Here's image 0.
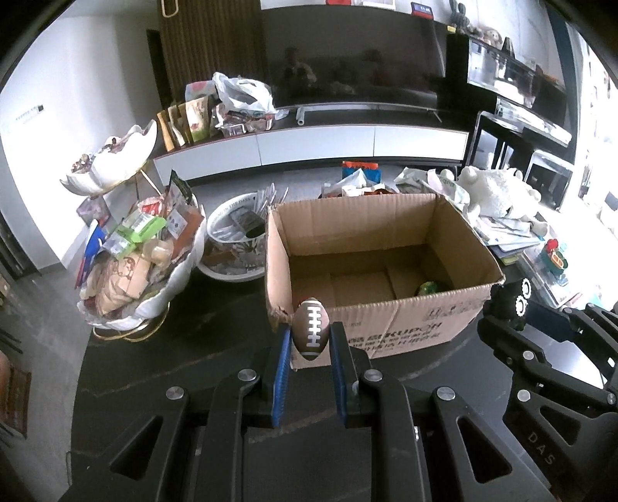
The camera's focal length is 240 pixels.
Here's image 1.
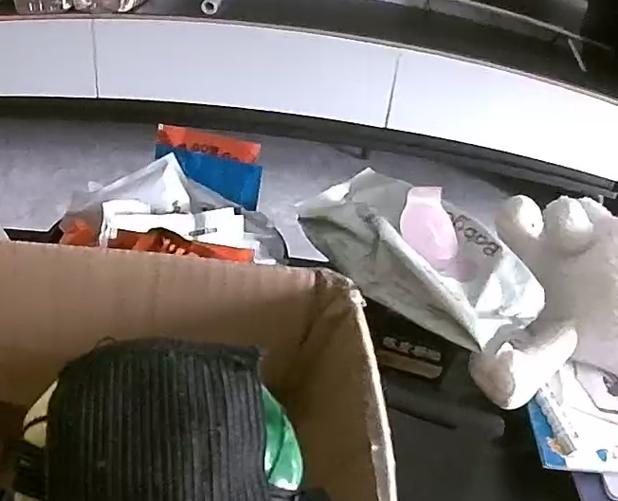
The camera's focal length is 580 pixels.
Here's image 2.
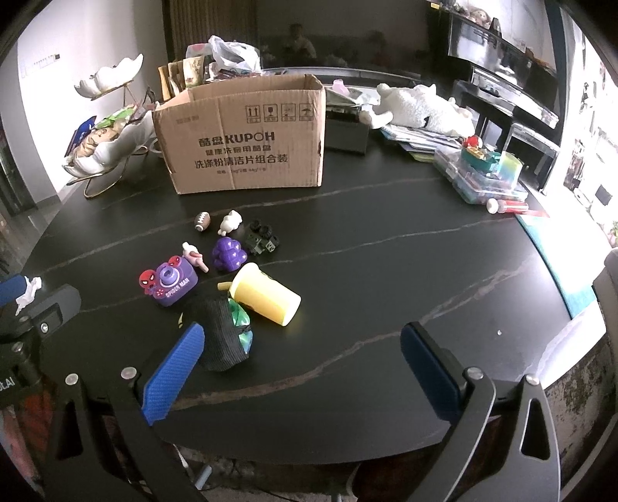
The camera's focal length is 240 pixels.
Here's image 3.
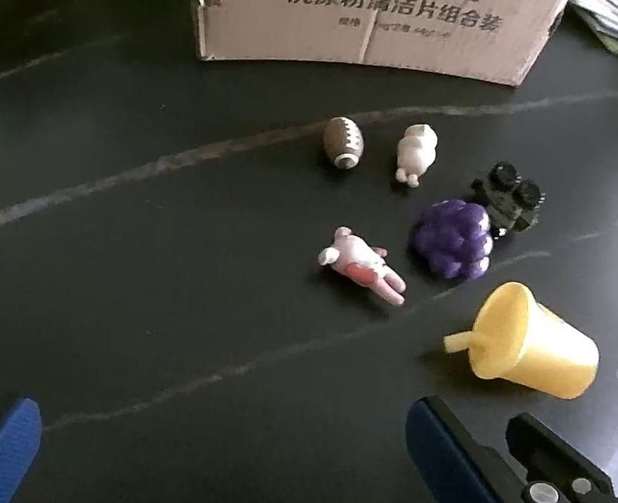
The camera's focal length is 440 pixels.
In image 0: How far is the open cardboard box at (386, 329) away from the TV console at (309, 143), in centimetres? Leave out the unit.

122.8

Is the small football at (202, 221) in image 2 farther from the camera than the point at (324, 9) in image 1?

nope

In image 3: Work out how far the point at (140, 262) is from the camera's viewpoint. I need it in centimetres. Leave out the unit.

18.6

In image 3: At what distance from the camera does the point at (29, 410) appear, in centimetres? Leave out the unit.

8.7

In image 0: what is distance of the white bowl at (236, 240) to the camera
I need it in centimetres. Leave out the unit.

36.4

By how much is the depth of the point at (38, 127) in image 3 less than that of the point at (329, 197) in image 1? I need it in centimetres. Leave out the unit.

15.8

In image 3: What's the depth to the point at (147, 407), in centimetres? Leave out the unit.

15.8

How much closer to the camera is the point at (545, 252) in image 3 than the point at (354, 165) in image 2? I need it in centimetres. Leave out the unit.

18.0

